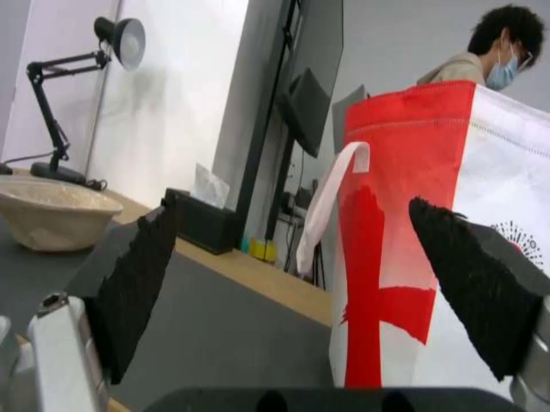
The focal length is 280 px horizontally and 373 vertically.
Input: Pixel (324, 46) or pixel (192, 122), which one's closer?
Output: pixel (192, 122)
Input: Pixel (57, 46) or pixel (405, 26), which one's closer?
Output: pixel (57, 46)
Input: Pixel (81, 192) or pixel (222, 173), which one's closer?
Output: pixel (81, 192)
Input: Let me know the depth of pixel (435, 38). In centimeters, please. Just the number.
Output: 257.8
